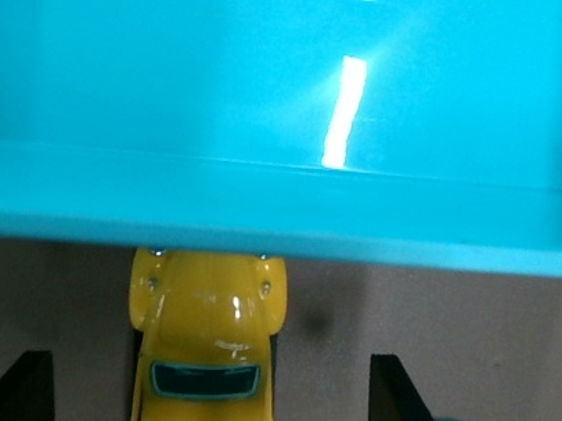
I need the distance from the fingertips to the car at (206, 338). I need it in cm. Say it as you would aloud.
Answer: Two centimetres.
